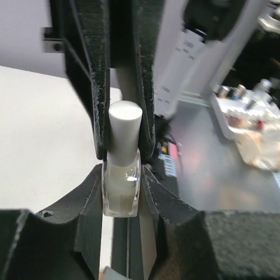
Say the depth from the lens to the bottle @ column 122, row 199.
about 0.124 meters

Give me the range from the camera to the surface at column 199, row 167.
about 0.685 meters

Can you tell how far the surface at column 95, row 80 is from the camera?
about 0.106 meters

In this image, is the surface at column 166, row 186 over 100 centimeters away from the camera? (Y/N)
N

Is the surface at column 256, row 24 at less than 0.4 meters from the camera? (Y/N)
N

